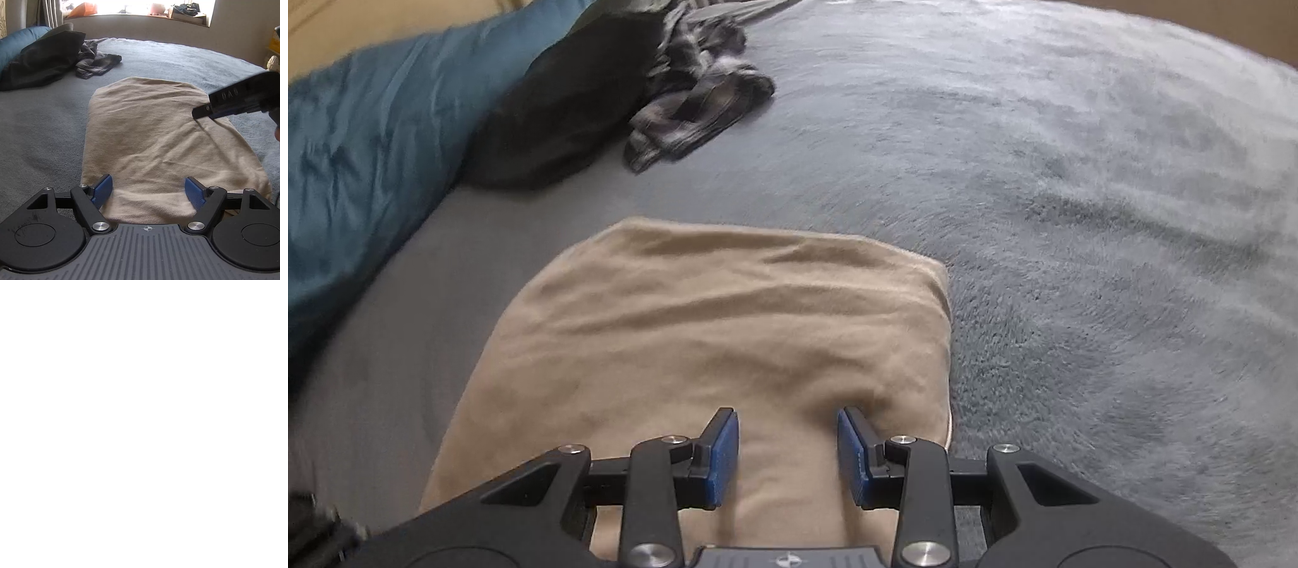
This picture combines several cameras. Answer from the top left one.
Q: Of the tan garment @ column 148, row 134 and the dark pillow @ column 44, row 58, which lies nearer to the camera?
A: The tan garment.
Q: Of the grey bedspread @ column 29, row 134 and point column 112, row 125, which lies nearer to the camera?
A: Point column 112, row 125.
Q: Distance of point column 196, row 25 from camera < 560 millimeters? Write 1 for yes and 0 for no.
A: 0
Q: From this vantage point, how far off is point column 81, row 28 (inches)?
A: About 46.2 inches.
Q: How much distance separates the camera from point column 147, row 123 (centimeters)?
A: About 20.4 centimeters.
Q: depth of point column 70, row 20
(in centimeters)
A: About 112.0 centimeters.
